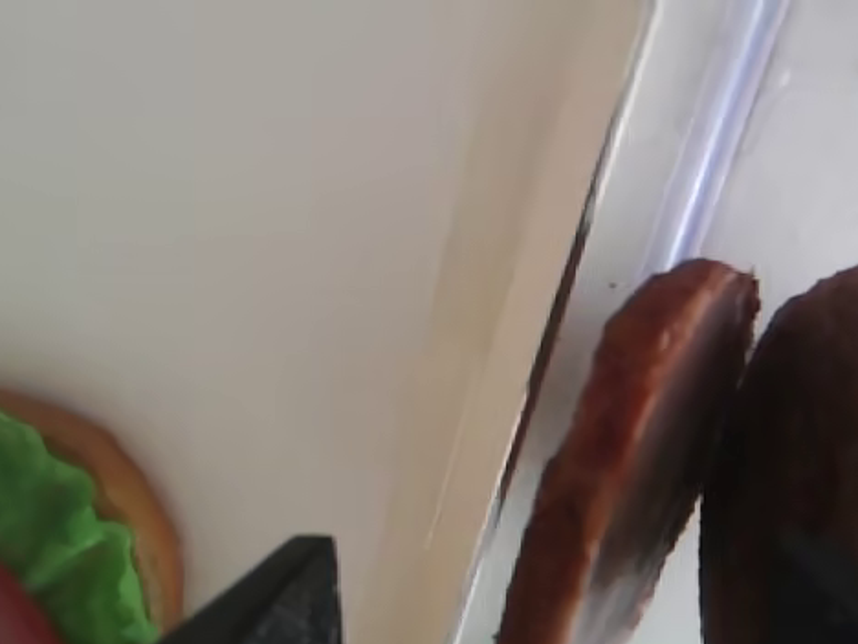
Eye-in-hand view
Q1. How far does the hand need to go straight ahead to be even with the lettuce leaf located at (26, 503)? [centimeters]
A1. 6.4 cm

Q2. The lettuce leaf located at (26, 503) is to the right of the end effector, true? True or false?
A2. false

